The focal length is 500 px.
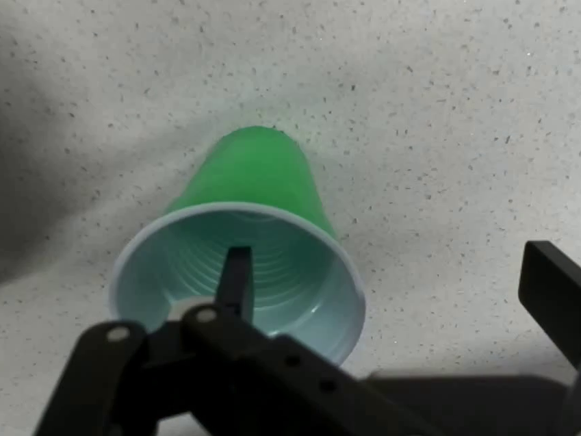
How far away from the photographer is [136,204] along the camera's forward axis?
0.961 feet

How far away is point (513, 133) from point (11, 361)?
0.354m

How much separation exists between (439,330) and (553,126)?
146 millimetres

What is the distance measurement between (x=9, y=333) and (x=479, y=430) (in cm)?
33.8

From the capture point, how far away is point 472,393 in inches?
3.60

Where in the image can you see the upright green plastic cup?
(282, 239)

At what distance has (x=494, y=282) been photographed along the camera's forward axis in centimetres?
31.5

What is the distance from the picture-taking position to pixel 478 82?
255 millimetres

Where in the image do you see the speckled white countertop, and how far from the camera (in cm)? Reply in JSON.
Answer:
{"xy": [432, 138], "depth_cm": 27.0}

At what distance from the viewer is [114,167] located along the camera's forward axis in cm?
28.2

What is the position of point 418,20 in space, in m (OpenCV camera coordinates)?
(0.062, -0.095, 0.241)

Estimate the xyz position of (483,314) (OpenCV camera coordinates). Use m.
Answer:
(0.126, 0.063, 0.327)

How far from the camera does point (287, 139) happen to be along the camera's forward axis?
26.0 centimetres

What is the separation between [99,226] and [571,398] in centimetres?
27.3

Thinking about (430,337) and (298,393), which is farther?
(430,337)

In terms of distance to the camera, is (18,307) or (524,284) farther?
(18,307)

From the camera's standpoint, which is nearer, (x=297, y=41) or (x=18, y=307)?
(x=297, y=41)

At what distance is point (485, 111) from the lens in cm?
26.2

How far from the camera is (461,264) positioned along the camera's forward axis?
12.17 inches
